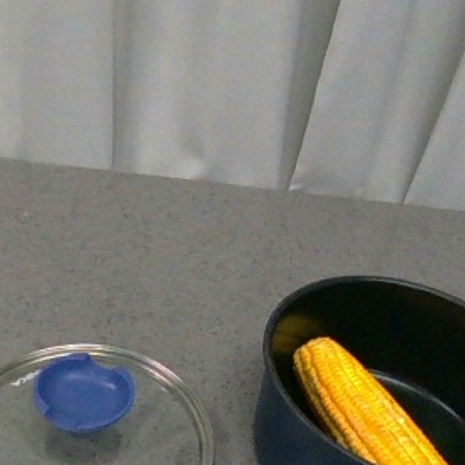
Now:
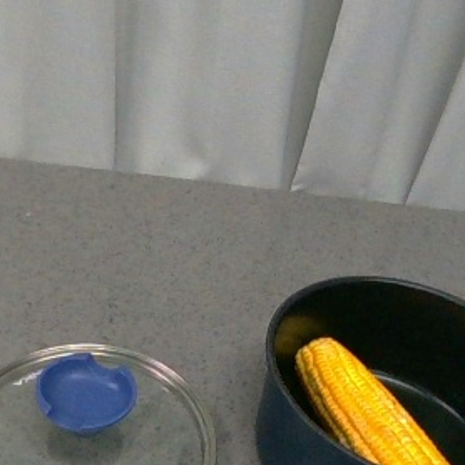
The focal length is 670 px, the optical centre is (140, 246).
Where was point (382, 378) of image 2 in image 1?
[379, 378]
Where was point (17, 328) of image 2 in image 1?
[15, 328]
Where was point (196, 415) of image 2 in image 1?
[194, 415]
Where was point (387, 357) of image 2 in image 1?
[385, 356]
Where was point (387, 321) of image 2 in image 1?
[384, 321]
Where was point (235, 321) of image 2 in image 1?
[233, 321]
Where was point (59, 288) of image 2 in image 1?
[57, 288]
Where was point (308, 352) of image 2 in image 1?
[306, 351]
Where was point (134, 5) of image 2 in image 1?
[132, 5]
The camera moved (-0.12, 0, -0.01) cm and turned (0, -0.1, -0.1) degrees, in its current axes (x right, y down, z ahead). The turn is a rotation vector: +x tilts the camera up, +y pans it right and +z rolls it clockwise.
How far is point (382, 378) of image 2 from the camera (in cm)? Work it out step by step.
Match in image 1: (379, 378)
Lens distortion: small
Corrected for the turn = (379, 378) rotated by (0, 0.1, 0.1) degrees = (380, 379)
Parallax in x = 380 - 382 = -2 px, too small to triangulate
Depth by eye ~ 47.8 cm
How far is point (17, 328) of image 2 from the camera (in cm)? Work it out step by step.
Match in image 1: (15, 328)
Lens distortion: small
Corrected for the turn = (15, 328) rotated by (0, 0.1, 0.1) degrees = (16, 328)
Parallax in x = 16 - 17 = -1 px, too small to triangulate
Depth by eye ~ 51.6 cm
